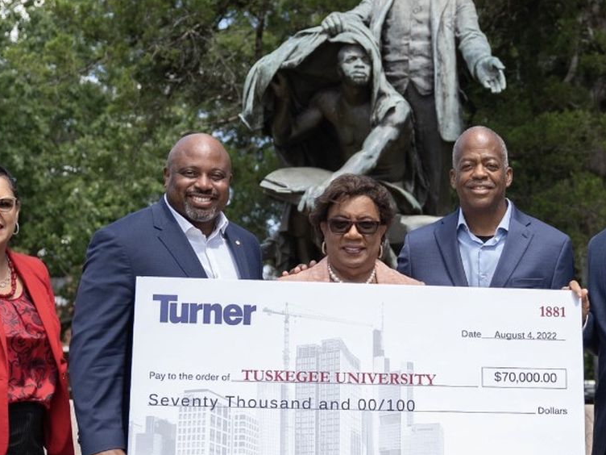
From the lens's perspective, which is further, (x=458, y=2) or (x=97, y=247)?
(x=458, y=2)

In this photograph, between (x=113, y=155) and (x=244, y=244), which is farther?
(x=113, y=155)

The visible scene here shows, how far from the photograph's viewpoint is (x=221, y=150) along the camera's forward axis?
14.9ft

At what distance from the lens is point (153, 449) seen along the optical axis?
3.98m

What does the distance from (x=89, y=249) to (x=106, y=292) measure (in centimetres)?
18

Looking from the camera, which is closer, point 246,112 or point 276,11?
point 246,112

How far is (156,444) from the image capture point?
398 centimetres

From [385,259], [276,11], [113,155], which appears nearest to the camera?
[385,259]

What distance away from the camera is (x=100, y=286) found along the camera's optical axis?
4299 mm

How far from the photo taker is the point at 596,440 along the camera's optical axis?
4.51m

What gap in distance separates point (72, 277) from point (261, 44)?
981cm

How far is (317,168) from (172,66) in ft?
39.1

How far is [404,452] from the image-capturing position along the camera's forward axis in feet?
13.0

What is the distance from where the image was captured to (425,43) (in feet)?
27.3

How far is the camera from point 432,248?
4655mm

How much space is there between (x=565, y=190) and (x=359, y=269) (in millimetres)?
12911

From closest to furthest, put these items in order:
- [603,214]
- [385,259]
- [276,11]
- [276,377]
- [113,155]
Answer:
[276,377] → [385,259] → [603,214] → [276,11] → [113,155]

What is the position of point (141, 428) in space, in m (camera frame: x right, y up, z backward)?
(-0.51, -0.63, -3.99)

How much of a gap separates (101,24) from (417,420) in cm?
1700

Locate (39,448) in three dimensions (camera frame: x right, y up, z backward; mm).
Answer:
(-895, -752, -4341)

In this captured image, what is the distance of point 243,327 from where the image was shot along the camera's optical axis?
158 inches

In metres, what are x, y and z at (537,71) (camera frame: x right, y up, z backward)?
(3.58, 2.38, -19.15)

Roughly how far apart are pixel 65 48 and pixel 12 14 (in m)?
6.80
